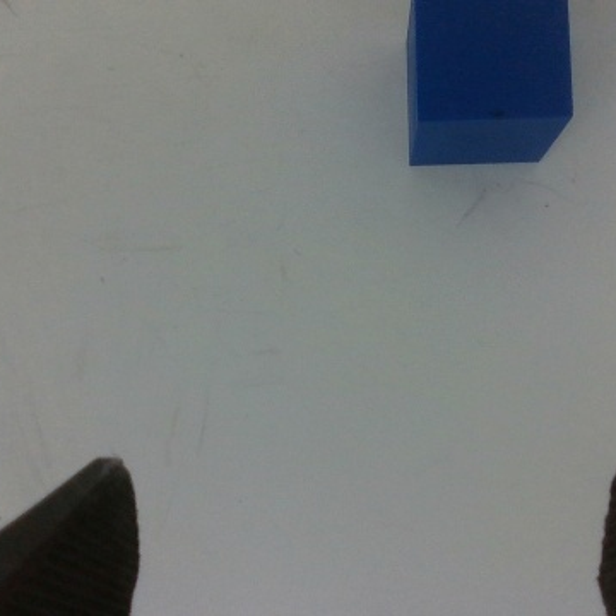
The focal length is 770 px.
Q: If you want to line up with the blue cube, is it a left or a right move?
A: right
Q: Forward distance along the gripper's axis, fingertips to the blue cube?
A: 0.159 metres
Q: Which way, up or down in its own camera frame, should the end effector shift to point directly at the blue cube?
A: up
